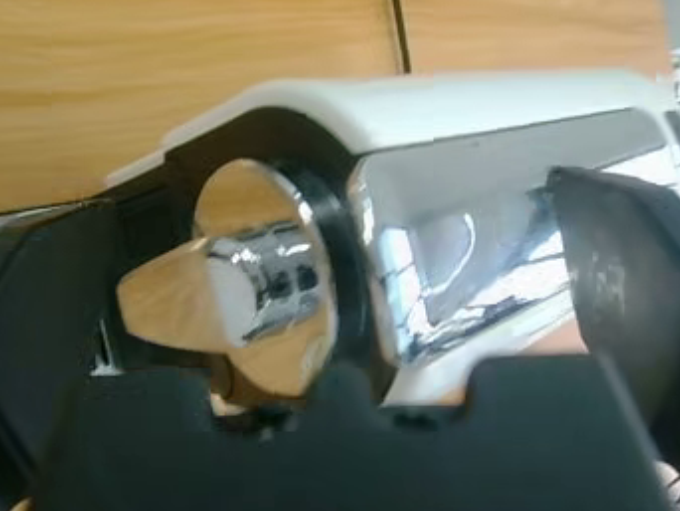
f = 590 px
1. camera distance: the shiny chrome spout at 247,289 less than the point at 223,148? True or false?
True
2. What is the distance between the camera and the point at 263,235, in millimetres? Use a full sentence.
In camera coordinates, the point at 263,235 has a depth of 143 mm.
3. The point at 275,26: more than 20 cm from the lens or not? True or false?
True
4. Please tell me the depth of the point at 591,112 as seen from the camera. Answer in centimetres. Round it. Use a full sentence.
The point at 591,112 has a depth from the camera of 20 cm.
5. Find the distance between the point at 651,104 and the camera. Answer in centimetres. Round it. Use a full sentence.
In camera coordinates, the point at 651,104 has a depth of 24 cm.
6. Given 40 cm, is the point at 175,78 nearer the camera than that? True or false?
True
